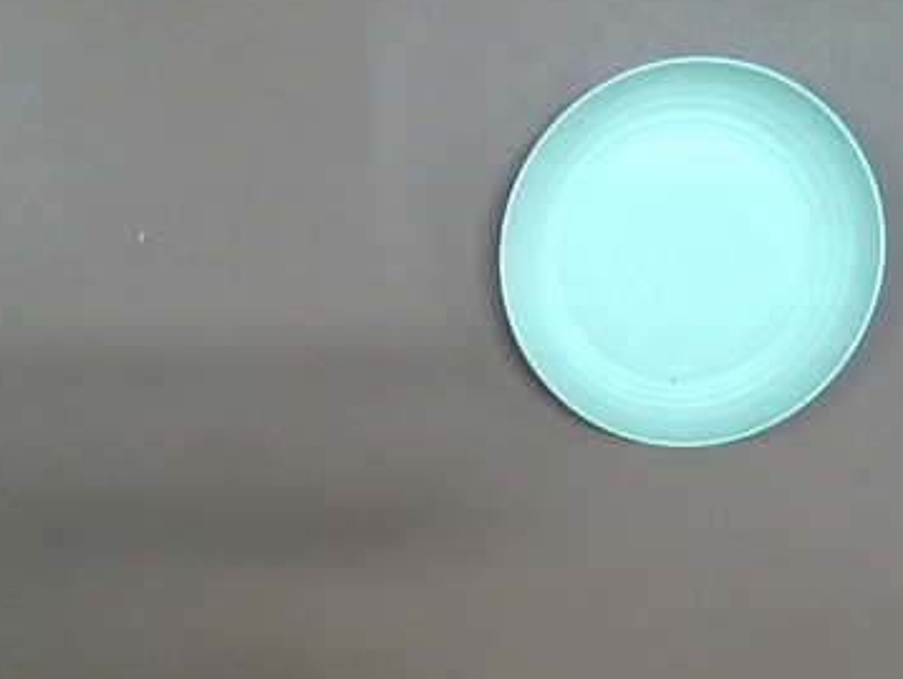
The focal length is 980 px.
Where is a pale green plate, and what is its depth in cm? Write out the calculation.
Position in the image: (692, 256)
Edge pixels: (692, 59), (692, 445)
Size in pixels = 445 - 59 = 386 px
True size ~ 22.5 cm
Distance = focal length * true size / size in pixels = 980 * 22.5 / 386 = 57.1 cm
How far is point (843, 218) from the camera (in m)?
0.57
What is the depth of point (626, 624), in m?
0.65
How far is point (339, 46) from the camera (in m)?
0.57
